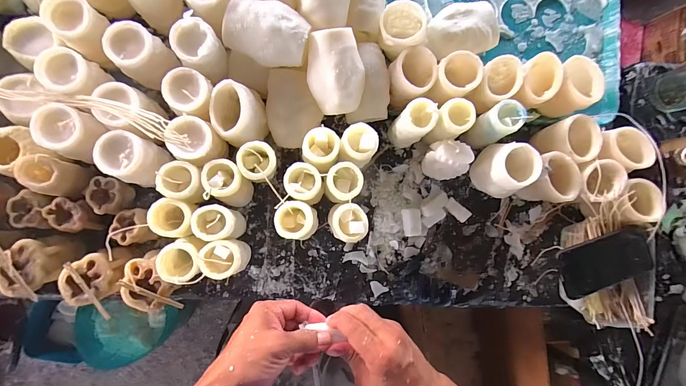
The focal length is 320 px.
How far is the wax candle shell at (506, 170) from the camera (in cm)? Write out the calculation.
Opposite edges: (469, 170), (542, 170)
Actual size ≈ 11.5 cm
Size in pixels = 542 - 469 = 73 px
Distance = focal length * actual size / size in pixels = 320 * 11.5 / 73 = 50.4 cm
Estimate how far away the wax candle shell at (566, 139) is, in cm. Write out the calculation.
Opposite edges: (531, 139), (603, 139)
Actual size ≈ 12.0 cm
Size in pixels = 603 - 531 = 72 px
Distance = focal length * actual size / size in pixels = 320 * 12.0 / 72 = 53.3 cm
